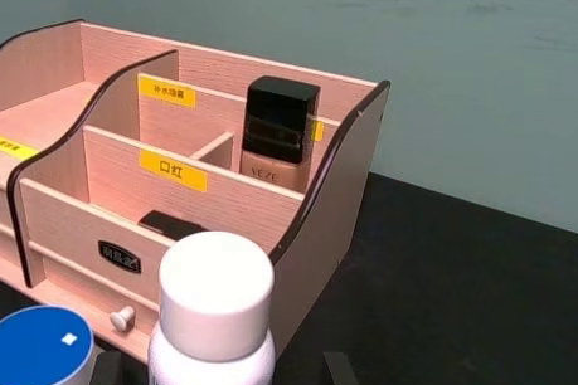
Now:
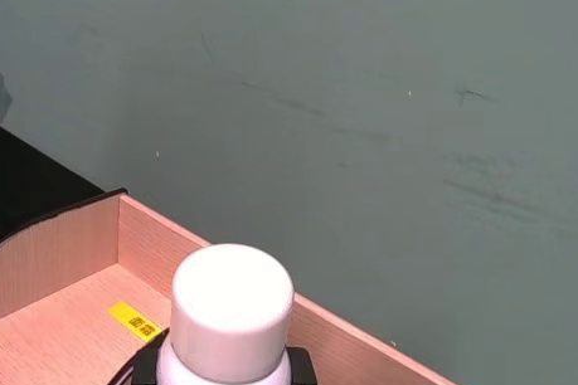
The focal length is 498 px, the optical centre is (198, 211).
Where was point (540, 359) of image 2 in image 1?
[388, 107]
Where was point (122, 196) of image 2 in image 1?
[82, 23]
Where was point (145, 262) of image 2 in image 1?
[105, 70]
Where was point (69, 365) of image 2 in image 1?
[65, 121]
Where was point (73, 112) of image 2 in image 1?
[23, 15]
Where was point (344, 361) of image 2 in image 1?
[242, 80]
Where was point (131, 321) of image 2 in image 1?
hidden
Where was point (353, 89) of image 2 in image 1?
out of view
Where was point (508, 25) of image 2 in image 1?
out of view
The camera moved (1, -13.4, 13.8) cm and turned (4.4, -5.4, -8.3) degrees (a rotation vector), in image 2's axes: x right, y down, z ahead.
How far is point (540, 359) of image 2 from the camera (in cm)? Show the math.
Match in image 1: (388, 107)
Lens distortion: small
With the camera's turn undone = (388, 107) rotated by (-4.4, 5.4, 8.3) degrees = (452, 175)
Disparity in y = 175 − 359 = -184 px
Pixels from centre = 175 − 211 = -36 px
Depth = (focal length × move down − pixels from centre × move ahead) ÷ disparity = (498 × (-13.4) − (-36) × 13.8) ÷ (-184) = (-6673.2 − (-496.8)) ÷ (-184) = -6176.4 ÷ (-184) = 33.6 cm
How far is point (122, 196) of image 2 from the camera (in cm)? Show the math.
Match in image 1: (82, 23)
Lens distortion: small
With the camera's turn undone = (82, 23) rotated by (-4.4, 5.4, 8.3) degrees = (157, 57)
Disparity in y = 57 − 196 = -139 px
Pixels from centre = 57 − 211 = -154 px
Depth = (focal length × move down − pixels from centre × move ahead) ÷ disparity = (498 × (-13.4) − (-154) × 13.8) ÷ (-139) = (-6673.2 − (-2125.2)) ÷ (-139) = -4548 ÷ (-139) = 32.7 cm
